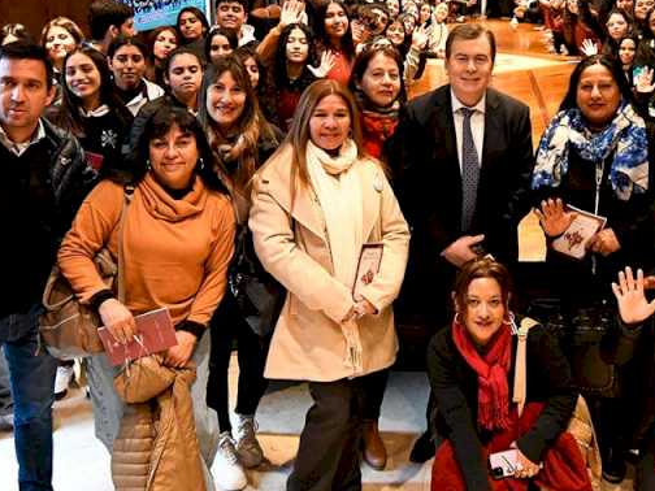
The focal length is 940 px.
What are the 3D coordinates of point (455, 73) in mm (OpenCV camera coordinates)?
(505, -680, 3674)

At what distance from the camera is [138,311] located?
10.6 ft

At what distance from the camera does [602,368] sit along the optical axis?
3.46 m

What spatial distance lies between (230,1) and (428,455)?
3.77 metres

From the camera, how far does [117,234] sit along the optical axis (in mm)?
3199

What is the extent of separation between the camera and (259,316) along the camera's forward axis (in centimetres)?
364

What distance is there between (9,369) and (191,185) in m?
0.87

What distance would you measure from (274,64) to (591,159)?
2112mm

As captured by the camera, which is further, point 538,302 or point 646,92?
point 646,92

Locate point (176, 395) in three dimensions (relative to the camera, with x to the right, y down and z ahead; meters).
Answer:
(-0.50, 0.50, 3.20)

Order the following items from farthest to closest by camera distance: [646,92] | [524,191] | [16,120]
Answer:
[646,92] > [524,191] > [16,120]

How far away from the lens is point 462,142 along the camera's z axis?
374 cm

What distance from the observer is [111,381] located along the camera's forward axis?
3271 millimetres

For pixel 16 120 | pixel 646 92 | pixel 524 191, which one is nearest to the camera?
pixel 16 120

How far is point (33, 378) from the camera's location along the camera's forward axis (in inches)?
131

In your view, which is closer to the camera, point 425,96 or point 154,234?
point 154,234

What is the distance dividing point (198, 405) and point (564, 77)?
1215 centimetres

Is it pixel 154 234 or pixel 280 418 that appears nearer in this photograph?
pixel 154 234

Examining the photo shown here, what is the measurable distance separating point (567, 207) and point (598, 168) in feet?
0.63

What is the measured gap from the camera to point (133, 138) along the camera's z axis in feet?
10.9

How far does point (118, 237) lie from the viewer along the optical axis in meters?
3.19

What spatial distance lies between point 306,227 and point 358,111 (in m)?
0.49

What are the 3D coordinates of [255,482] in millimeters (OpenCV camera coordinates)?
(-285, 956, 3846)
